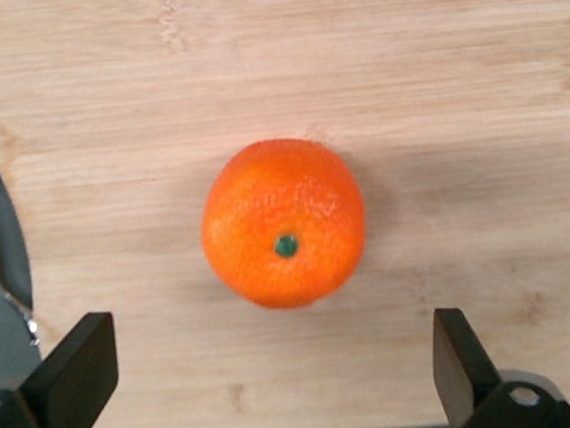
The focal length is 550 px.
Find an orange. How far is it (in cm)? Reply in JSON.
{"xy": [283, 223], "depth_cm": 20.5}
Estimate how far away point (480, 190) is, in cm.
25.8
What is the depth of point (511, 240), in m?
0.263
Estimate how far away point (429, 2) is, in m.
0.239
